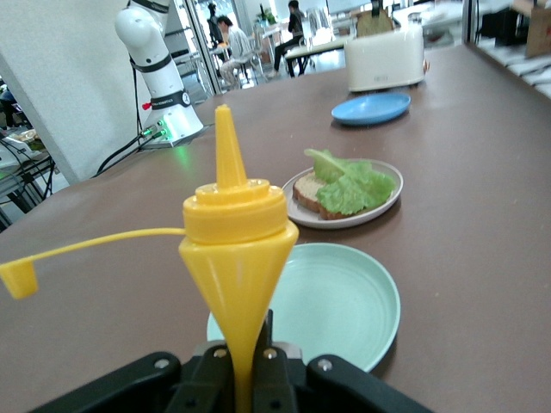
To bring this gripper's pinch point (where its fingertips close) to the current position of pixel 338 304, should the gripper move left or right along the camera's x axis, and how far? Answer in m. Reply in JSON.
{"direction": "right", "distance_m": 0.076}

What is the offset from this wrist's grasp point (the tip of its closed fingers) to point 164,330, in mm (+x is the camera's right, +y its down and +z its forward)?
(-122, 85, 227)

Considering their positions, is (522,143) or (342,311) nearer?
(342,311)

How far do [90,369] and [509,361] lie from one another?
412 mm

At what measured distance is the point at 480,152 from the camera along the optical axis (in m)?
0.572

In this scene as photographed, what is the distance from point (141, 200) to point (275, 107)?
64.1 centimetres

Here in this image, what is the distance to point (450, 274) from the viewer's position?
14.24 inches

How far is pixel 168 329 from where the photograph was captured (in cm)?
39.2

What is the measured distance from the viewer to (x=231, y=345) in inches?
4.58

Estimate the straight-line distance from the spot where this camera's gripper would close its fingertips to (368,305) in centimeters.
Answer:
20.9

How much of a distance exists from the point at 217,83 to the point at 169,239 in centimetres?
137.3

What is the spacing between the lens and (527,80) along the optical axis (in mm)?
823

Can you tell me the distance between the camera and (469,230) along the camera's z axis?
16.28 inches

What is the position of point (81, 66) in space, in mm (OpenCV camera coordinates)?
(-690, -498, 1161)

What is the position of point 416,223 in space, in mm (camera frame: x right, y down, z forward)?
(188, 21, 450)

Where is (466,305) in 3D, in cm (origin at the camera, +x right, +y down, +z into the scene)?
(18.5, 9.5, 32.4)

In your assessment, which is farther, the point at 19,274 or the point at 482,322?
the point at 482,322

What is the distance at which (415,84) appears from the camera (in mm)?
1025

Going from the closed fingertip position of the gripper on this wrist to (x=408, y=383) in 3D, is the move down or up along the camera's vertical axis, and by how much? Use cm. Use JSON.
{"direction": "down", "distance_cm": 8.6}

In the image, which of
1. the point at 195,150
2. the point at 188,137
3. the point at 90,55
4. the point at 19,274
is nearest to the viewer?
the point at 19,274

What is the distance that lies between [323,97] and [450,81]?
397mm

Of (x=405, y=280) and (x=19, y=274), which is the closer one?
(x=19, y=274)

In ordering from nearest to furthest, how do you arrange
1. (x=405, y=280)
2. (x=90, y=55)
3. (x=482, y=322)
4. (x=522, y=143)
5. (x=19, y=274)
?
1. (x=19, y=274)
2. (x=482, y=322)
3. (x=405, y=280)
4. (x=522, y=143)
5. (x=90, y=55)

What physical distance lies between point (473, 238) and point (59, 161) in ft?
3.846

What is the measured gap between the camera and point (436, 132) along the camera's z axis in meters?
0.689

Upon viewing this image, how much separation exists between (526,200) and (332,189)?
0.256 m

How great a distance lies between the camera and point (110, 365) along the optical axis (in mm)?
365
